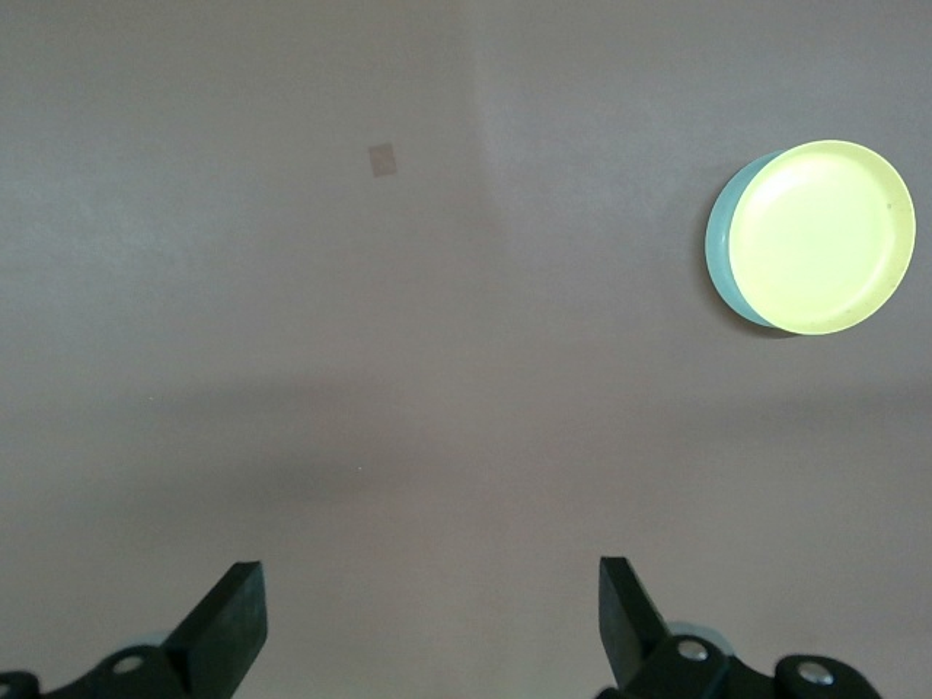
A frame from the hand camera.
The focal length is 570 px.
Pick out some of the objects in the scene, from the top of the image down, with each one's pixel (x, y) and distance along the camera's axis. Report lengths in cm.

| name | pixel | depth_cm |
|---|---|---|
| yellow green plate | [822, 238] | 55.8 |
| light blue bowl | [717, 239] | 55.5 |

